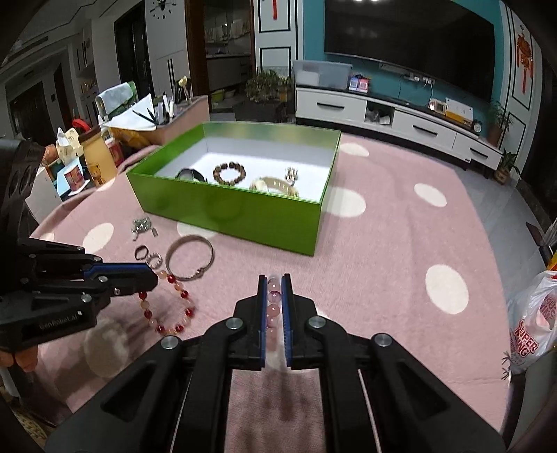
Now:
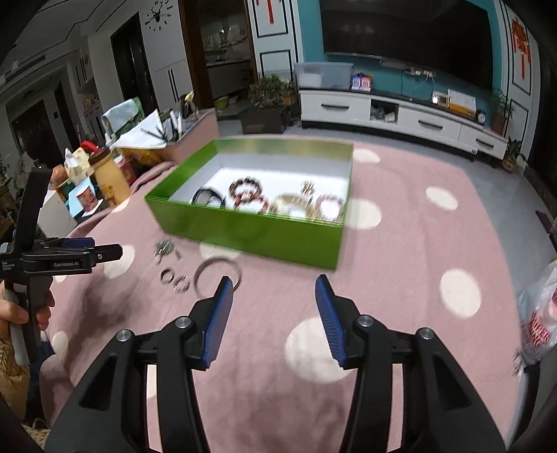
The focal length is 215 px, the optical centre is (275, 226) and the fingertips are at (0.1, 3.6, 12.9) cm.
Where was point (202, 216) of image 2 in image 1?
[180, 192]
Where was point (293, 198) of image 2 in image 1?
[275, 181]
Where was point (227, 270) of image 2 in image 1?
[201, 249]
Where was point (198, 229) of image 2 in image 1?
[177, 207]
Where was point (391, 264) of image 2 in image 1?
[374, 254]
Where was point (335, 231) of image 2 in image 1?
[314, 214]
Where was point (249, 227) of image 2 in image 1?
[225, 204]
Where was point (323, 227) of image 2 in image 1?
[300, 206]
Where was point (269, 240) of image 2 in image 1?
[247, 221]
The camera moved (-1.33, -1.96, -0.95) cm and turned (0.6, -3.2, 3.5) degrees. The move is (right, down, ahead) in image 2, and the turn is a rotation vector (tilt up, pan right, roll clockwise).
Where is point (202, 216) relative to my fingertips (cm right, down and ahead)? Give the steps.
Match in image 1: (180, 192)
Lens distortion: too large to triangulate
Estimated depth ≈ 25.0 cm
Right of the camera ≈ -8.9 cm
Down from the camera ≈ -1.2 cm
Offset = (right, down, depth) - fingertips = (-8.9, -1.2, 25.0) - (0.1, 3.6, 12.9) = (-9.0, -4.8, 12.1) cm
If I closed now, would that point be between the fingertips? no
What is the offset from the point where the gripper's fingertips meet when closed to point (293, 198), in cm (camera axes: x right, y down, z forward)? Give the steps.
Match in image 1: (275, 181)
Lens distortion: small
Corrected for the turn = (275, 181) rotated by (-0.6, 3.2, -3.5) degrees = (284, 183)
Parallax in y = 183 - 198 = -15 px
Pixels from centre = 183 - 226 = -43 px
Depth = (focal length × move down - pixels from centre × move ahead) / parallax = (215 × (-1.96) - (-43) × (-0.95)) / (-15) = (-421.4 - 40.85) / (-15) = -462.25 / (-15) = 30.8 cm
Right of the camera = (x - centre x) × depth / focal length = (293 - 275) × 30.8 / 215 = 2.6 cm
Down from the camera = (y - centre y) × depth / focal length = (198 - 226) × 30.8 / 215 = -4.0 cm
Offset = (right, down, depth) - fingertips = (2.6, -4.0, 30.8) - (0.1, 3.6, 12.9) = (2.5, -7.6, 17.9) cm
If I closed now, would that point be between the fingertips? no
